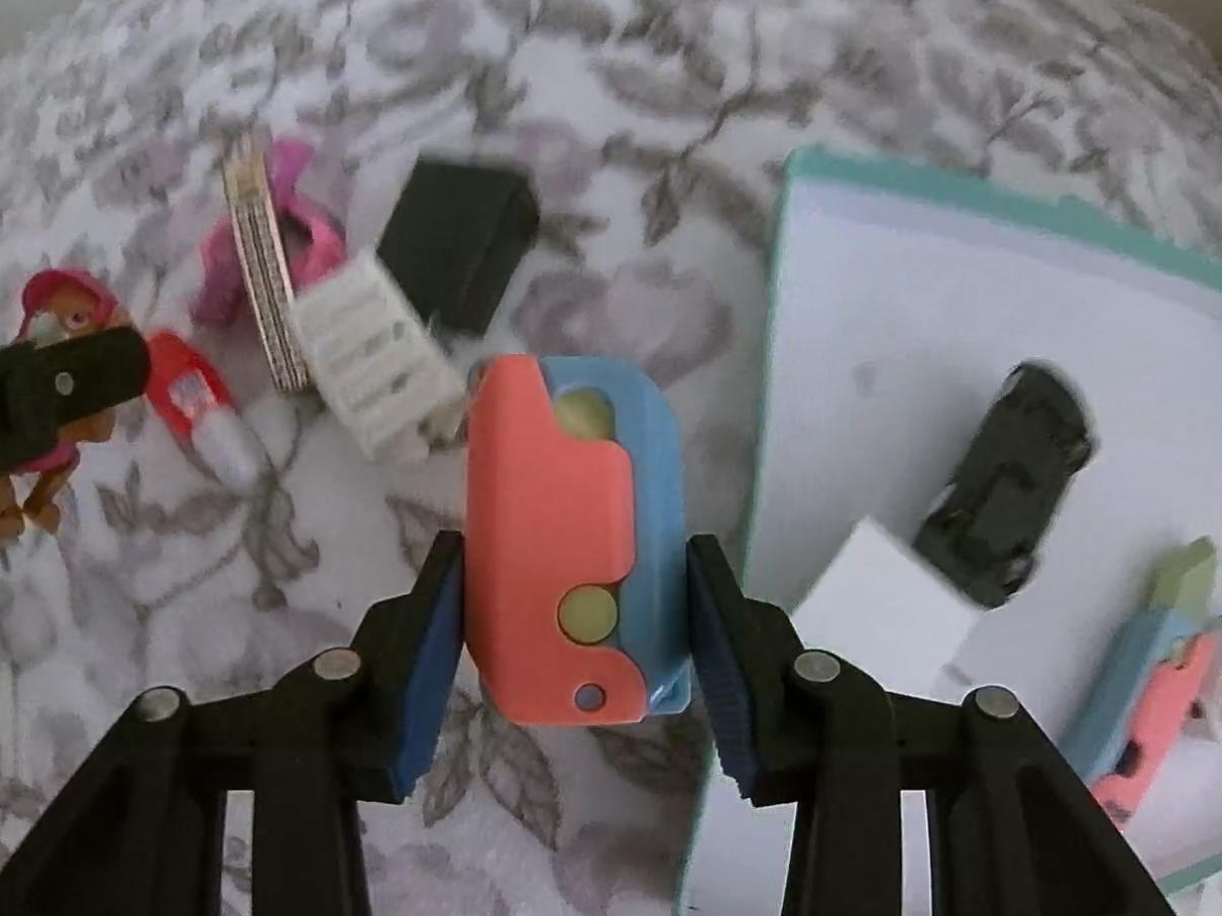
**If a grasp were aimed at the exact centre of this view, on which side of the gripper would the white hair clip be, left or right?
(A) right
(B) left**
B

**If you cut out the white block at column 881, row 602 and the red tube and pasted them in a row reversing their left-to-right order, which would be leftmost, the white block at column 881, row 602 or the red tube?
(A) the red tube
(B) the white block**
B

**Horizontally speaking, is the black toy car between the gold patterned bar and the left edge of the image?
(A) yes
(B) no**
B

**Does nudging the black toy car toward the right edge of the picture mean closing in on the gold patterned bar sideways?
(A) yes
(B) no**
B

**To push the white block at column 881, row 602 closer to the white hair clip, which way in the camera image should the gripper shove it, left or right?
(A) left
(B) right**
A

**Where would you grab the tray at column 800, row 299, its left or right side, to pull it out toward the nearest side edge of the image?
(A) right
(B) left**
A

